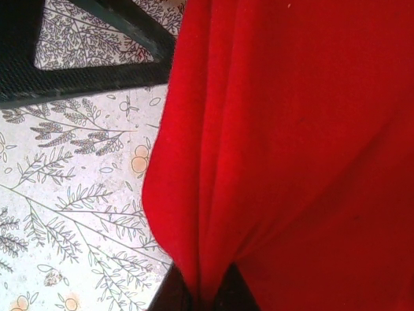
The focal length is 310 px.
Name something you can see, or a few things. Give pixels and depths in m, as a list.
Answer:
- red cloth [303,135]: 0.135 m

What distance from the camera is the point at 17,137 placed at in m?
0.199

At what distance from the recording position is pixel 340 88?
13.9cm

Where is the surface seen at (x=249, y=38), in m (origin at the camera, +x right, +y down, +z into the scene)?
(0.017, -0.046, 0.125)

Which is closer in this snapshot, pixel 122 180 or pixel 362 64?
pixel 362 64

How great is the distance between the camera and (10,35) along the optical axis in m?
0.106

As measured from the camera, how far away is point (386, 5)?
14.3 cm

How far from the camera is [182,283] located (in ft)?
0.234

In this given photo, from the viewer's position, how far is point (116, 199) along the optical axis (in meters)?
0.180

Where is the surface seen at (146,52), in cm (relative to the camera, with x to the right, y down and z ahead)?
(-3.6, -6.1, 18.2)

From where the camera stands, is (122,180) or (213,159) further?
(122,180)

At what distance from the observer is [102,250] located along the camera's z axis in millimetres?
179

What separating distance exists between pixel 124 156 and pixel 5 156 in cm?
9.0

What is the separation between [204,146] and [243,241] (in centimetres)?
3.7

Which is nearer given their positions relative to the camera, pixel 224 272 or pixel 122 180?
pixel 224 272

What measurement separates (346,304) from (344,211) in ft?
0.144

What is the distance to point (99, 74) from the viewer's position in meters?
0.118
